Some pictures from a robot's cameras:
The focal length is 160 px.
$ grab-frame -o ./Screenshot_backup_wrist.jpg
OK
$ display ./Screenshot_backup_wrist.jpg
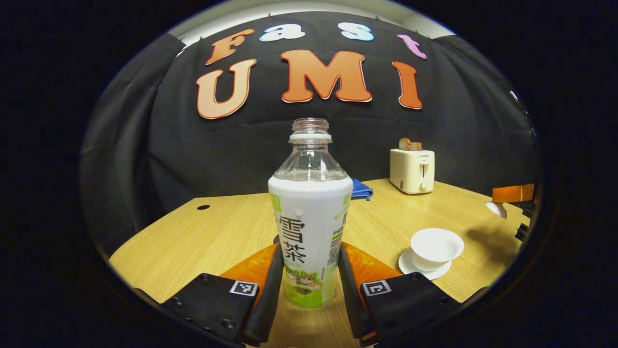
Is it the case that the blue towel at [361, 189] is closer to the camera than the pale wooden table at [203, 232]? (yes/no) no
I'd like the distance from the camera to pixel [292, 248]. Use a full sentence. From the viewpoint of this photo, pixel [292, 248] is 9.8 centimeters away.
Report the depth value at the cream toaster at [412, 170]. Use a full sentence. From the viewpoint of this photo, the cream toaster at [412, 170] is 39.3 centimeters away.
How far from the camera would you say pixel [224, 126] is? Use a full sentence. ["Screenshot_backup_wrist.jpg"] Seen from the camera, pixel [224, 126] lies at a depth of 49.2 centimeters.
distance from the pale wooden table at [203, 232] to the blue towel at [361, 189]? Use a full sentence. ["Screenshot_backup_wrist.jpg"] The real-world distance between the pale wooden table at [203, 232] and the blue towel at [361, 189] is approximately 46.6 centimeters.
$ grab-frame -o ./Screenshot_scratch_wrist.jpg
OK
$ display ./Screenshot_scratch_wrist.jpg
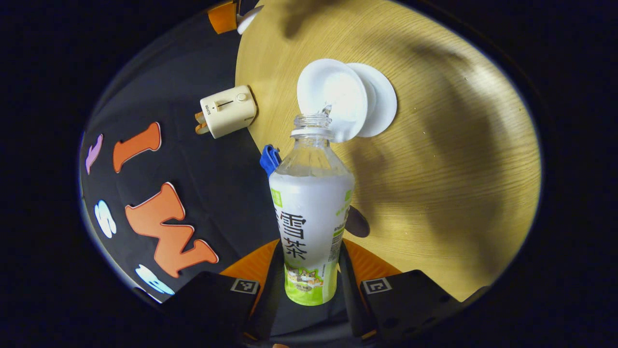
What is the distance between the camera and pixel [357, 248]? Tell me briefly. Pixel [357, 248] has a depth from the camera of 11.3 centimeters.
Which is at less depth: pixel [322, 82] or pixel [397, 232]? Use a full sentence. Between pixel [322, 82] and pixel [397, 232], the one closer to the camera is pixel [322, 82].
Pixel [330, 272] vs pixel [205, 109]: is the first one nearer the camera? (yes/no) yes
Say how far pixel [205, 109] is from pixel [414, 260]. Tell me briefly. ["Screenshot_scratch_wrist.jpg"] The distance of pixel [205, 109] from pixel [414, 260] is about 60.4 centimeters.
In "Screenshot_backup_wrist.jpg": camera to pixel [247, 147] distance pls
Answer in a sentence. The distance between the camera and pixel [247, 147] comes out to 52.3 centimeters.
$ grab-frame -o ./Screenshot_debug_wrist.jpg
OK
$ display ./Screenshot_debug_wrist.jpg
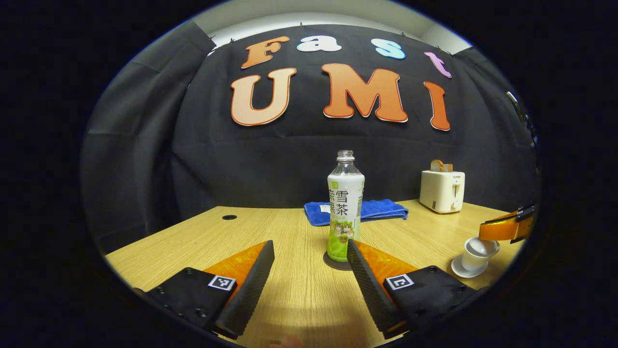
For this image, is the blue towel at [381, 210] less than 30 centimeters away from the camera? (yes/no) no
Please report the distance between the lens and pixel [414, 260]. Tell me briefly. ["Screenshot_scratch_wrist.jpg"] The camera depth at pixel [414, 260] is 18.6 centimeters.
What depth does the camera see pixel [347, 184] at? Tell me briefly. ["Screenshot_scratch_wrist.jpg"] Looking through the camera, pixel [347, 184] is about 8.8 centimeters away.
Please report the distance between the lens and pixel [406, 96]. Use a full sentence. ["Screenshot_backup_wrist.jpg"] Relative to the camera, pixel [406, 96] sits at a depth of 48.7 centimeters.
